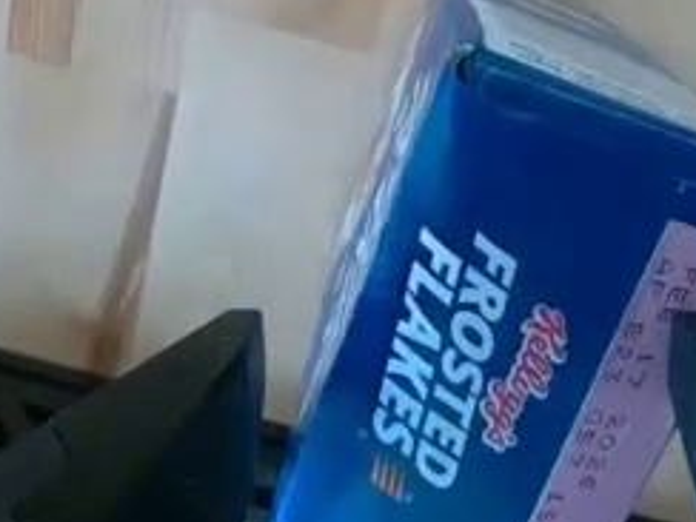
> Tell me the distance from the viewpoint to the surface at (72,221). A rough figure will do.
235 millimeters
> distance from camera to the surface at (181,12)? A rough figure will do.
211 millimeters
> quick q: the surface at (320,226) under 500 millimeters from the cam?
yep
